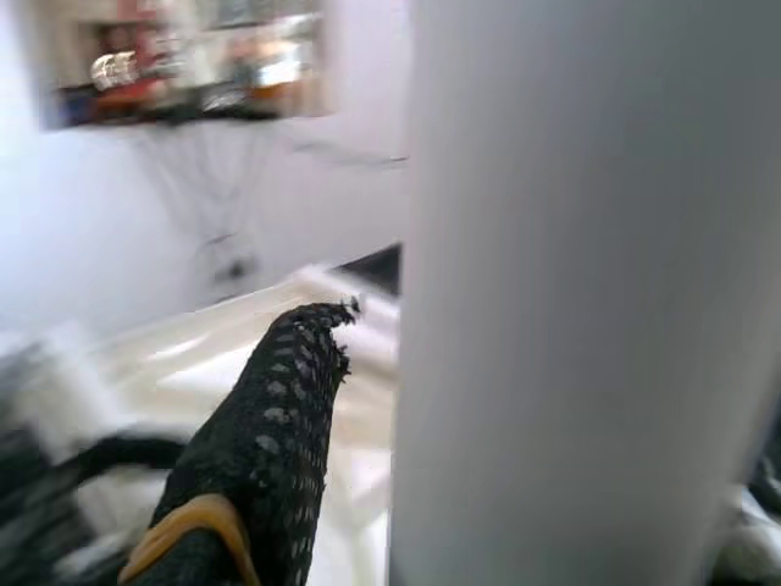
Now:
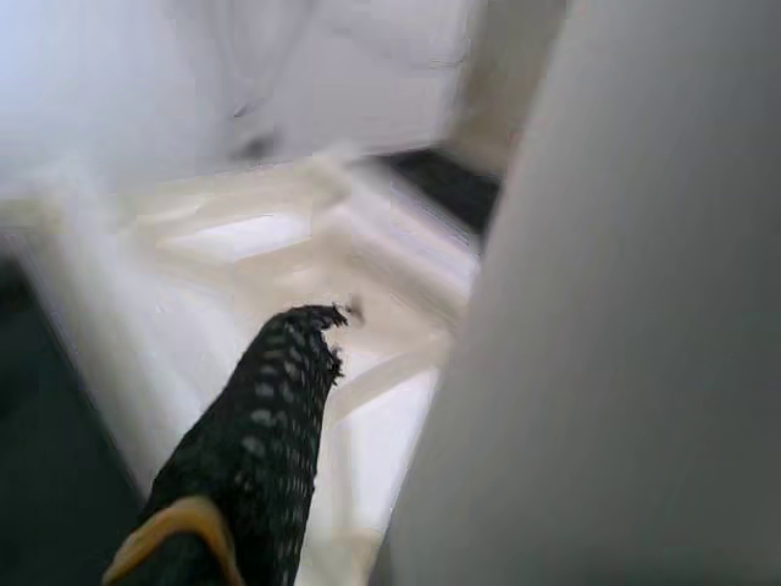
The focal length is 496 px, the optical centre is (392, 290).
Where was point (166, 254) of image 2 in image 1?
[161, 397]
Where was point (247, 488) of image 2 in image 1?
on the gripper
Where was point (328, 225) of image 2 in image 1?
hidden
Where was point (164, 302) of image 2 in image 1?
hidden
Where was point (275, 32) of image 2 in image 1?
[239, 167]
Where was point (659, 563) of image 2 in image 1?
on the gripper
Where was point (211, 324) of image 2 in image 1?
hidden
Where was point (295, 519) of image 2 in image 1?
on the gripper
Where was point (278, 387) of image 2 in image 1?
on the gripper
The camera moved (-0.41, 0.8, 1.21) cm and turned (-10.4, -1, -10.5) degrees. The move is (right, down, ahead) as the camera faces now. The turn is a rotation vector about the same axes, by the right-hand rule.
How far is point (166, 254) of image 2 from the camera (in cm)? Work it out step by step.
In image 1: (161, 397)
Lens distortion: small
Without the rotation = (161, 397) rotated by (10.4, 1, 10.5) degrees = (168, 264)
Shift in y = 264 − 254 = 10 px
Pixels from centre = 264 − 290 = -26 px
Depth = (focal length × move down − pixels from centre × move ahead) ÷ shift = (496 × 0.8 − (-26) × 1.21) ÷ 10 = (396.8 − (-31.46)) ÷ 10 = 428.26 ÷ 10 = 42.8 cm
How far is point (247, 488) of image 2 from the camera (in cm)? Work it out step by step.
In image 1: it moves with the camera, so can't triangulate
Estimated depth ≈ 6.1 cm
